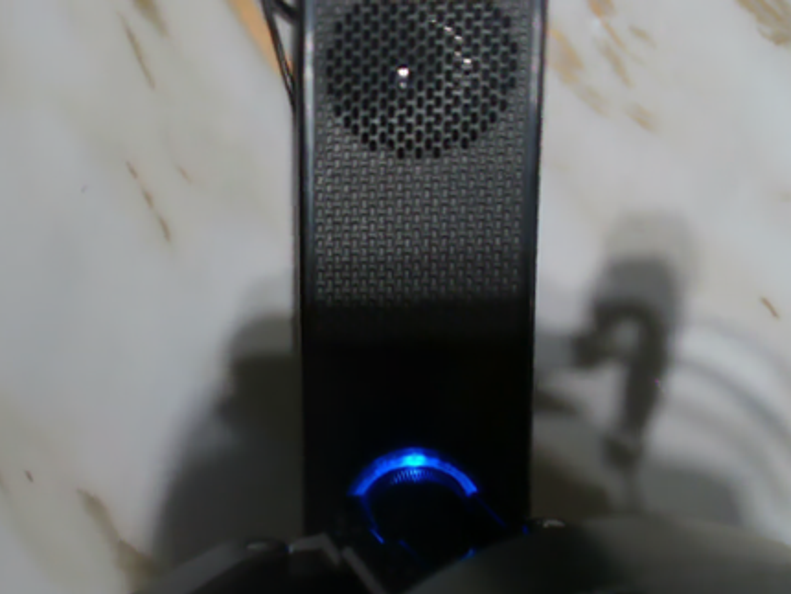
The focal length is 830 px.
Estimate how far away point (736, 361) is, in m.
0.26
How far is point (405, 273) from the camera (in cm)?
21.2
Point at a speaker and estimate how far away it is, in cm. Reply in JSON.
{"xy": [420, 70], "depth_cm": 20.3}
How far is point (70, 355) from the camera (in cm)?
27.8
